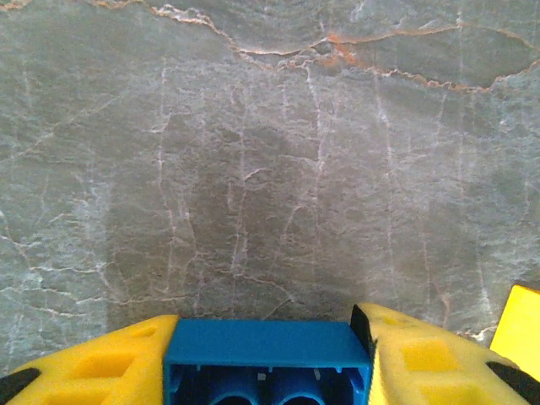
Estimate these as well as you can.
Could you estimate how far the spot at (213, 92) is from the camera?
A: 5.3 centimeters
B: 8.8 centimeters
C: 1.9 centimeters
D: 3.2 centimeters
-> B
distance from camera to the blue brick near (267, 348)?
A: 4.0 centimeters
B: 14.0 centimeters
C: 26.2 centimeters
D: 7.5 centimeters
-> D
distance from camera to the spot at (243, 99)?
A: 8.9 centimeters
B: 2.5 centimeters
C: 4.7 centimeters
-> A
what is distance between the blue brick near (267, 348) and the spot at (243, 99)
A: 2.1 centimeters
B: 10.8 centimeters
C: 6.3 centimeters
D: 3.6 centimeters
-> C
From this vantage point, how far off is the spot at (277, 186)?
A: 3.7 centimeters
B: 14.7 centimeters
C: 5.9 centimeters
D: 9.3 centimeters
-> D
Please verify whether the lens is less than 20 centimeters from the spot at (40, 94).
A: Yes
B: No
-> A
